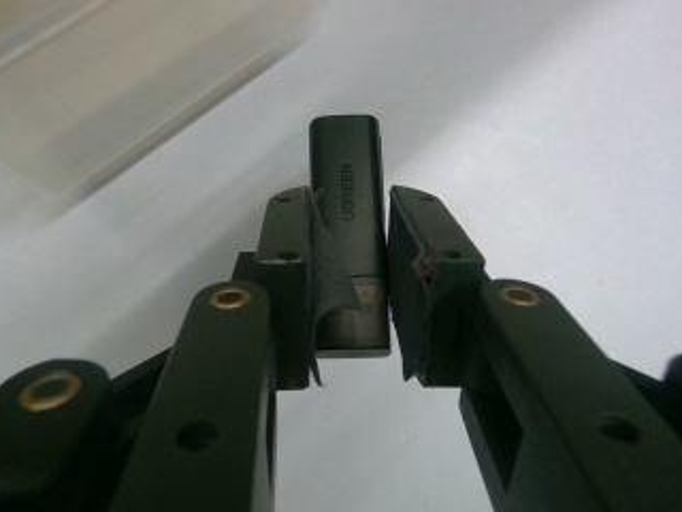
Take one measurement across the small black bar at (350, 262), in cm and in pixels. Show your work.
Real span ≈ 5.5 cm
Endpoints: (344, 115), (354, 354)
Span in the image = √((354 - 344)² + (354 - 115)²) = 239 px
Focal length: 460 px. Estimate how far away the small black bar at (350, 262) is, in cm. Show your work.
Depth = focal length · real span / span in the image = 460 · 5.5 / 239 = 10.6 cm
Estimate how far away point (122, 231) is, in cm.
16.9
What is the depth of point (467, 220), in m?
0.180
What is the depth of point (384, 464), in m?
0.154
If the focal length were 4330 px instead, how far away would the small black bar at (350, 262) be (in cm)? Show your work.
Depth = focal length · real span / span in the image = 4330 · 5.5 / 239 = 99.6 cm
